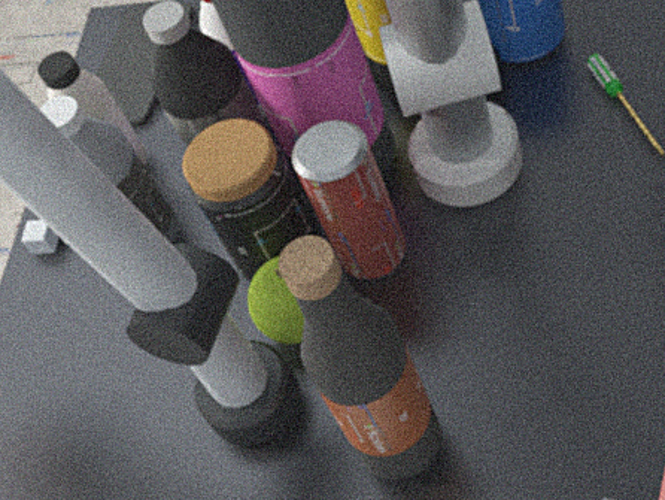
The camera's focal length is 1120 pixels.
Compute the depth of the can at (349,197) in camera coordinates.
77.2 cm.
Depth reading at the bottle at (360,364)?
64.4 cm.
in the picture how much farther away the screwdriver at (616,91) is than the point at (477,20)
12.4 cm.
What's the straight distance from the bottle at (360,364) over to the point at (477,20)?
26.6 cm.
